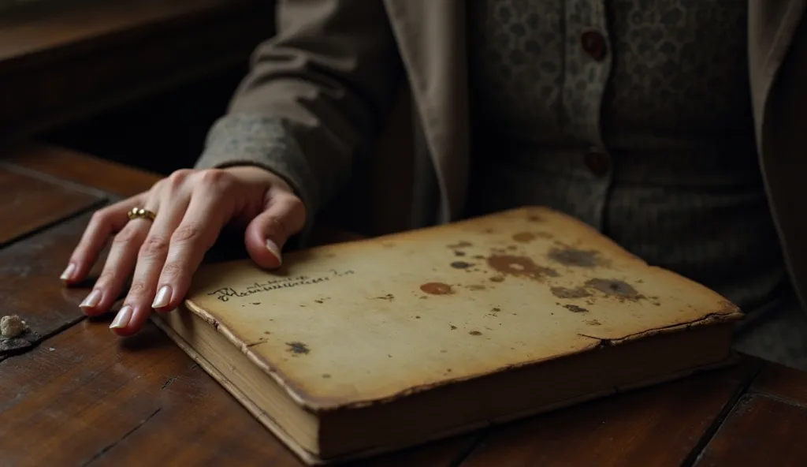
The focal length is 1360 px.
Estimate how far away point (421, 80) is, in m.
0.994
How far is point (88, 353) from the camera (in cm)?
72.4
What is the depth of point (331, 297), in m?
0.730
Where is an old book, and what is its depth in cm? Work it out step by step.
Position in the image: (445, 329)
Edges: (179, 345), (736, 308)
Apparent span = sqrt((736 - 179)^2 + (345 - 308)^2) = 558 px
Actual span ≈ 29.0 cm
Distance = focal length * actual span / apparent span = 1360 * 29.0 / 558 = 70.7 cm
